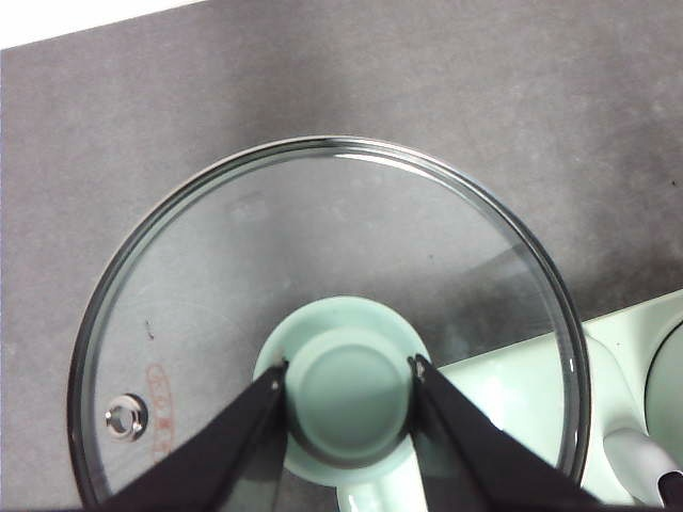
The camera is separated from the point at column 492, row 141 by 43 centimeters.
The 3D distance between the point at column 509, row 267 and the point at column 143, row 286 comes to 12 centimeters.
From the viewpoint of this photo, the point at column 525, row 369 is 30 centimeters away.
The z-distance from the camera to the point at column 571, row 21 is 46 centimeters.
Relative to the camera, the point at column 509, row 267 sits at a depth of 16 centimeters.
